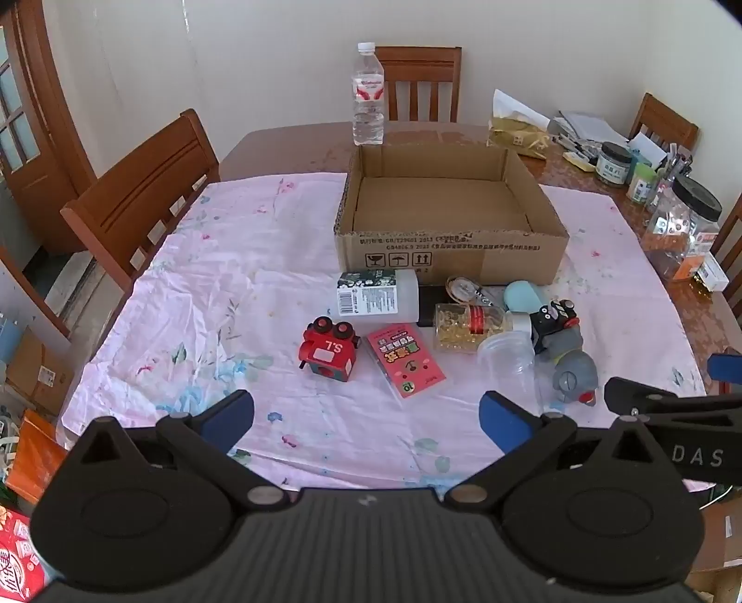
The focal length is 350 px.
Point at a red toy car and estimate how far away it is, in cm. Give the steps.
Position in the image: (328, 348)
Endpoints: (303, 341), (356, 354)
Apparent size = √((356 - 303)² + (354 - 341)²) = 55 px
Physical size ≈ 5.1 cm
Distance = focal length · physical size / apparent size = 350 · 5.1 / 55 = 32.5 cm
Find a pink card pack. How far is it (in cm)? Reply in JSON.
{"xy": [408, 365], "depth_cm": 31.0}
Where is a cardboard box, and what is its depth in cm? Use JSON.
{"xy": [439, 210], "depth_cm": 46.1}
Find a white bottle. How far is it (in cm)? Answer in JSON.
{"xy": [367, 67], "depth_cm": 51.8}
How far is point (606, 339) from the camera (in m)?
0.32
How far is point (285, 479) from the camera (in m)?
0.25
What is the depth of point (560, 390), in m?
0.27
